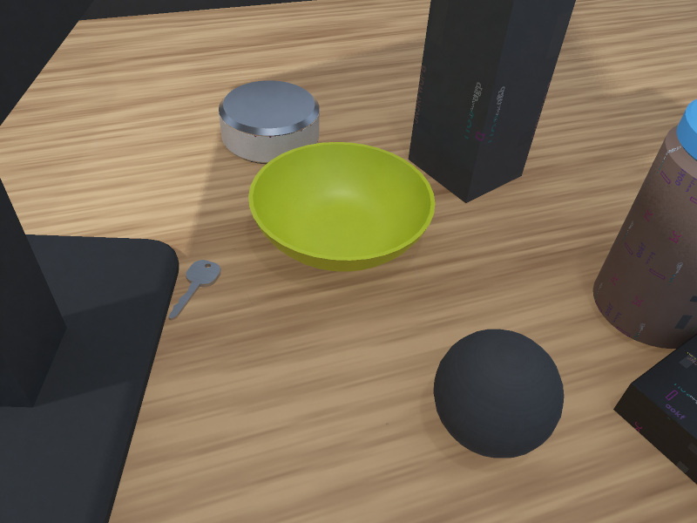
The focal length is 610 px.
- viewer distance to the bowl seen at (341, 205): 470 mm
- depth reading for the surface at (669, 414): 322 mm
- the surface at (338, 85) range from camera: 608 mm
- distance the can seen at (267, 119) to the bowl seen at (341, 205): 97 mm
- depth of the key seen at (196, 280): 408 mm
- the can seen at (267, 119) camera depth: 494 mm
- distance camera to the ball seen at (498, 393): 289 mm
